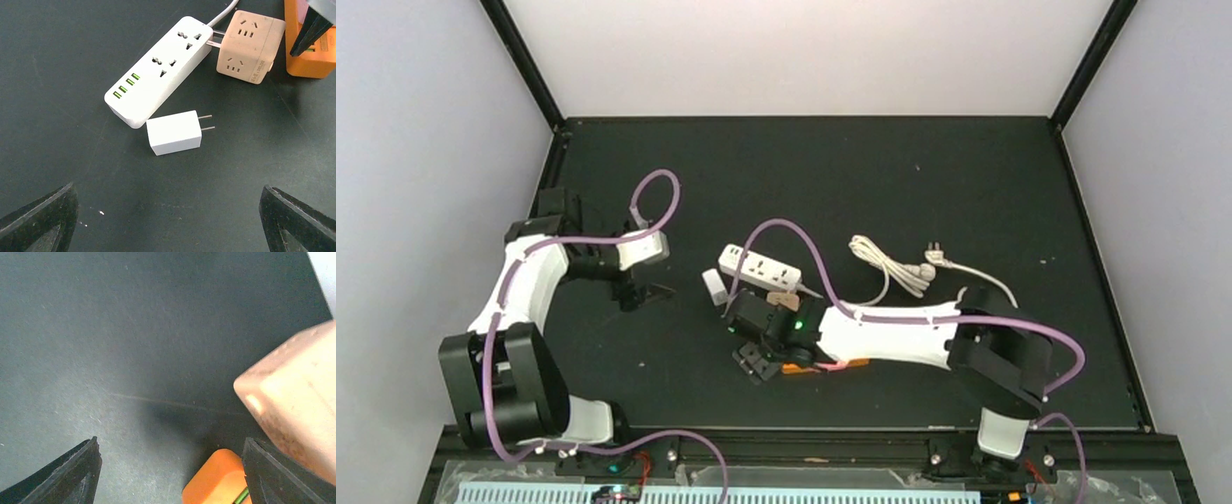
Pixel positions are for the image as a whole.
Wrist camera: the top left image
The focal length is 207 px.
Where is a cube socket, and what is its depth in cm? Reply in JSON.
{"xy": [249, 47], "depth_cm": 21.4}
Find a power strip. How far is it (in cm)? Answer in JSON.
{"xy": [157, 79], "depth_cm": 24.1}
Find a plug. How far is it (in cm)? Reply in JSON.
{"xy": [174, 135], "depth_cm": 19.7}
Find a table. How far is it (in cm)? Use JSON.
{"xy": [52, 105], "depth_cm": 27.8}
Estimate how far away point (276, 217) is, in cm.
8.1
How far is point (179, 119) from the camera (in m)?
0.20
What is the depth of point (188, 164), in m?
0.23
